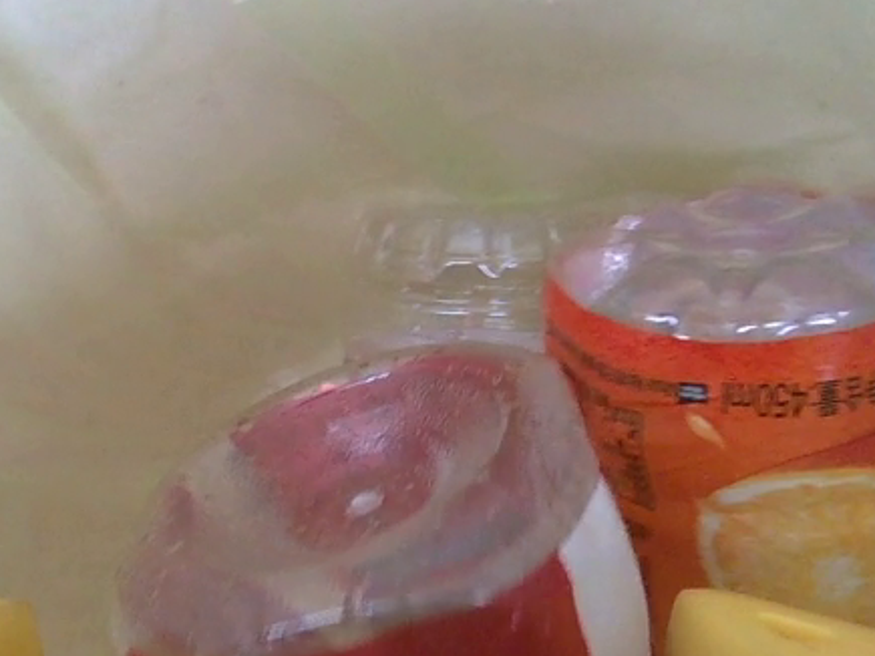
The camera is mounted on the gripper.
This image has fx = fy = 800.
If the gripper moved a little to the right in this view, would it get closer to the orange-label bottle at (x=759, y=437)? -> yes
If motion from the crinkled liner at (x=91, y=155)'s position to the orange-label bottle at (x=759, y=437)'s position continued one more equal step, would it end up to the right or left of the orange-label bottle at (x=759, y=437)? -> right
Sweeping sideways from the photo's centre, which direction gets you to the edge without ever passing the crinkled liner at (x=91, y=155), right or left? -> right
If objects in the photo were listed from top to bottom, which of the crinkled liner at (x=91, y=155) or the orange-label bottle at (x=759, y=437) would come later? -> the orange-label bottle
